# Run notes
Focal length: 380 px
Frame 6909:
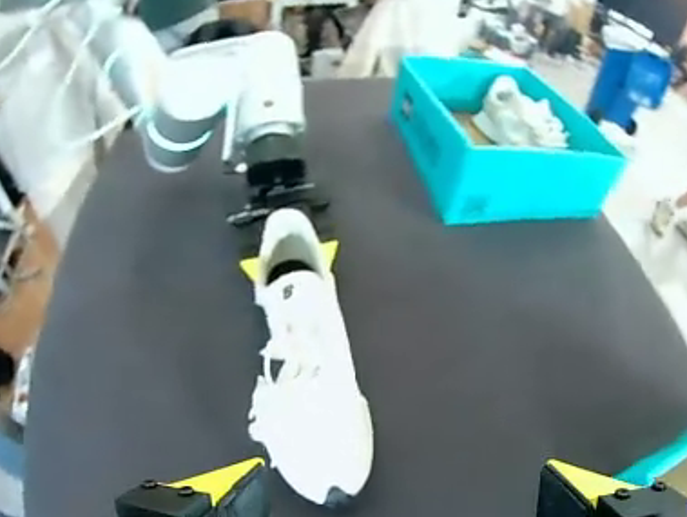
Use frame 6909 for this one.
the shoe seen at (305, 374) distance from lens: 308 mm
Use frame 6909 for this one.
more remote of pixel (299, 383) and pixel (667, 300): pixel (667, 300)
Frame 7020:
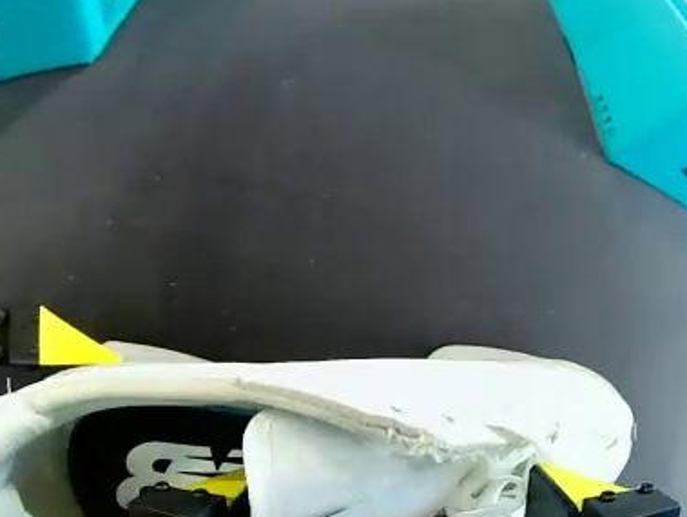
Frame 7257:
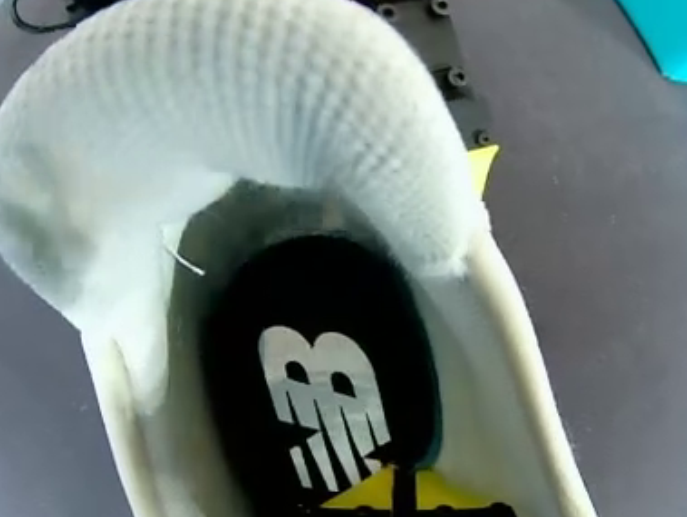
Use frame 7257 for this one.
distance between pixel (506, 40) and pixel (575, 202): 87 mm
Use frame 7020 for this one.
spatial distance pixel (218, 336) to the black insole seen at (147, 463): 69 mm
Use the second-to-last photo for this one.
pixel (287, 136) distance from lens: 207 mm
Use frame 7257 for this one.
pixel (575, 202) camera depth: 140 mm
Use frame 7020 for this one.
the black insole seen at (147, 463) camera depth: 112 mm
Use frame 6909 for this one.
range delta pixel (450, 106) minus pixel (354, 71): -553 mm
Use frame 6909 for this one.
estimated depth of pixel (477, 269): 495 mm
